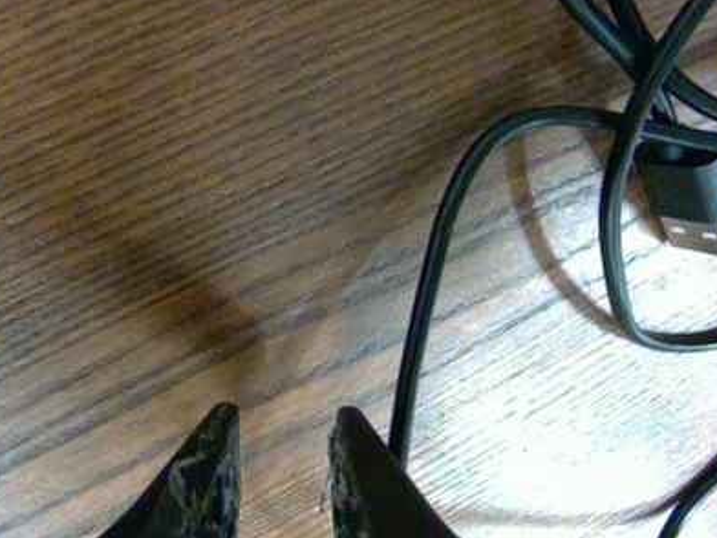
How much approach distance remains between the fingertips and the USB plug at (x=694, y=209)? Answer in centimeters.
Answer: 3.7 centimeters
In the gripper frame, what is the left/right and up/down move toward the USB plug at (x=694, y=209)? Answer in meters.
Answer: 0.079 meters to the right, 0.023 meters up
